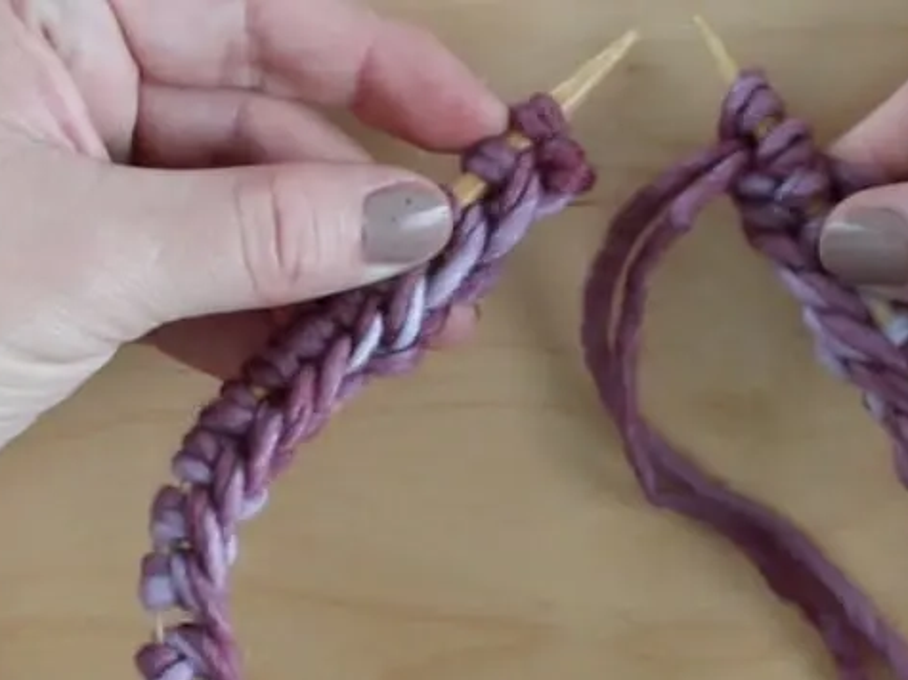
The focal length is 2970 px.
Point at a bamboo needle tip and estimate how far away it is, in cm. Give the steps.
Location: (564, 100)
Opposite edges: (455, 199), (637, 29)
Apparent span = √((637 - 455)² + (199 - 29)²) = 249 px
Real span ≈ 3.9 cm
Depth = focal length · real span / apparent span = 2970 · 3.9 / 249 = 46.5 cm
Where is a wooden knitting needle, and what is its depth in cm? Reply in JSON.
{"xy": [731, 79], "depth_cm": 48.4}
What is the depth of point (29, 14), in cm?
46.5
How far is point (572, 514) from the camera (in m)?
0.510
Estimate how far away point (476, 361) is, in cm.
51.0
